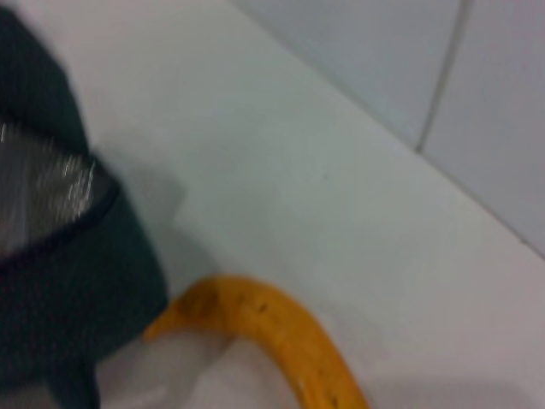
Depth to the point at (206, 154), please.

16.1 inches

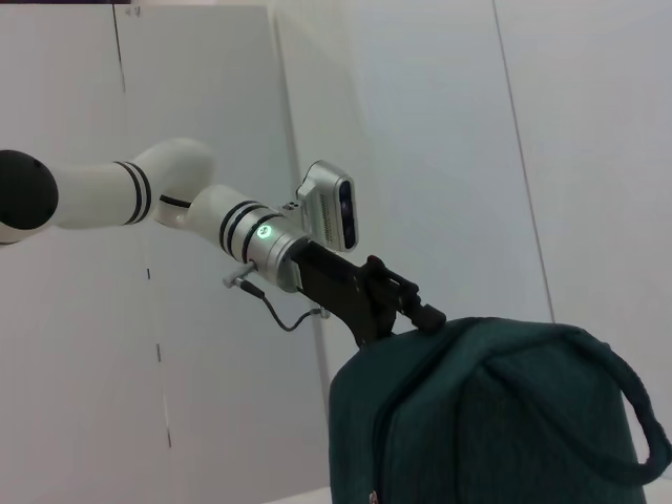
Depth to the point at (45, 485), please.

53.3 inches

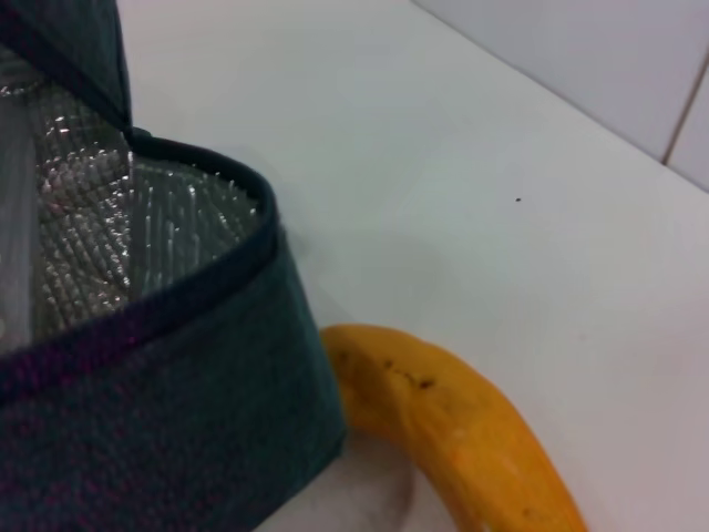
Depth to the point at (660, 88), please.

13.3 inches

